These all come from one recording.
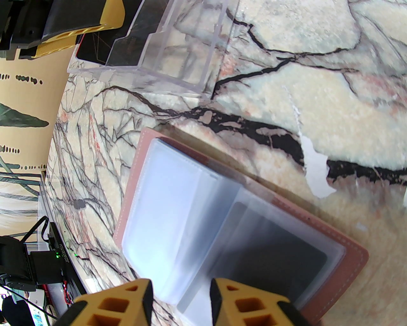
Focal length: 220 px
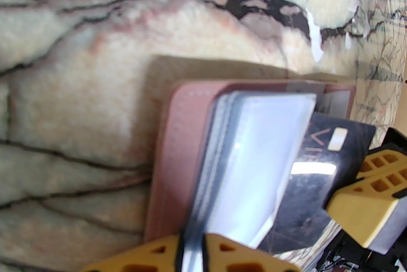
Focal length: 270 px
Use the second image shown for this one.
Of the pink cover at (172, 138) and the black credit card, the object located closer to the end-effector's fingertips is the pink cover.
